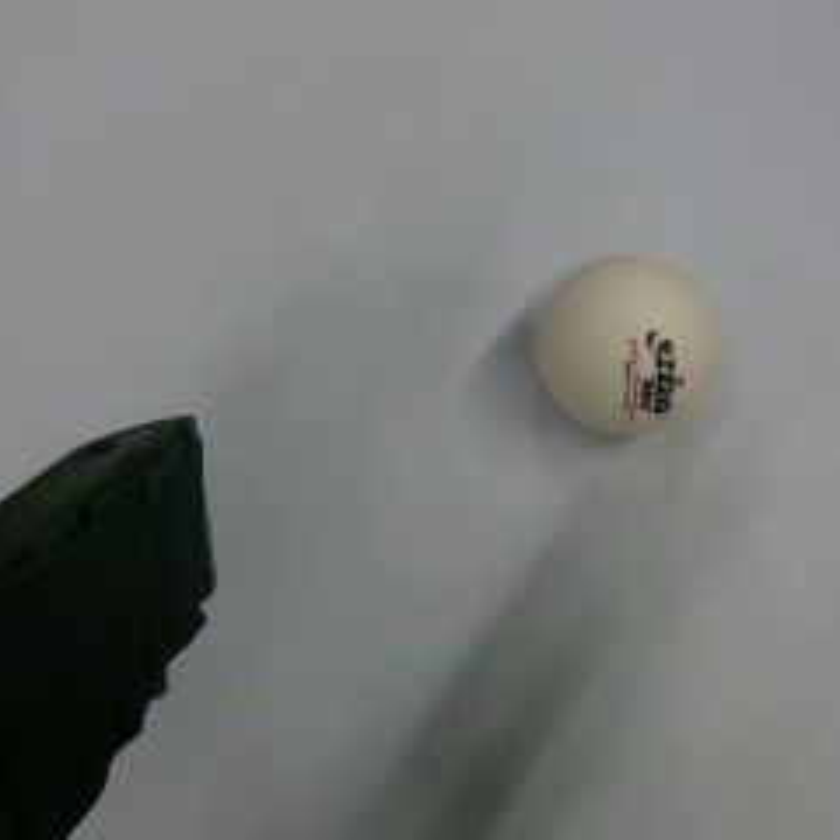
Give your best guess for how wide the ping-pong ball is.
That'd be about 37 millimetres.
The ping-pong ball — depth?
I'd estimate 153 millimetres.
